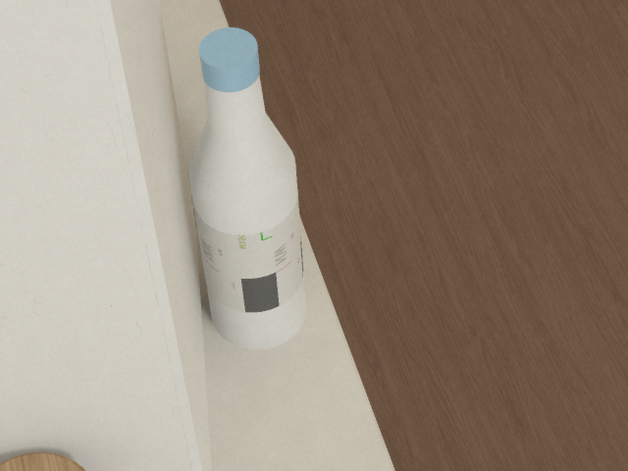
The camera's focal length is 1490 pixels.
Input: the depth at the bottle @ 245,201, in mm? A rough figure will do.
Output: In camera coordinates, the bottle @ 245,201 has a depth of 810 mm.
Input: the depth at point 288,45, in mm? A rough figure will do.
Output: In camera coordinates, point 288,45 has a depth of 2139 mm.
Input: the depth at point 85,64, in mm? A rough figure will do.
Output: In camera coordinates, point 85,64 has a depth of 534 mm.
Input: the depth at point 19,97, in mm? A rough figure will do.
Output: In camera coordinates, point 19,97 has a depth of 544 mm.
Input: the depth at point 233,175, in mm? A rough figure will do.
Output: In camera coordinates, point 233,175 has a depth of 801 mm.
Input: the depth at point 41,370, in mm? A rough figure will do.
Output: In camera coordinates, point 41,370 has a depth of 682 mm.
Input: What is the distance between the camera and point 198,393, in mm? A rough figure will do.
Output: The depth of point 198,393 is 814 mm.
